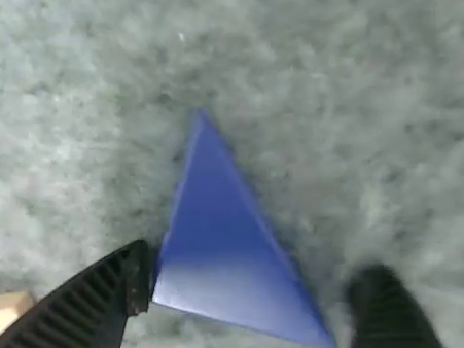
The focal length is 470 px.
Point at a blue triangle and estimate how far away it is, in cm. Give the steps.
Pixel: (223, 270)
Opposite edges: (153, 297), (270, 229)
Size in pixels = sqrt((270 - 153)^2 + (297 - 229)^2) = 135 px
Actual size ≈ 3.2 cm
Depth = focal length * actual size / size in pixels = 470 * 3.2 / 135 = 11.1 cm
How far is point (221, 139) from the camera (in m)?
0.108
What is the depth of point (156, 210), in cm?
11.7
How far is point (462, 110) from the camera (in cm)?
10.0
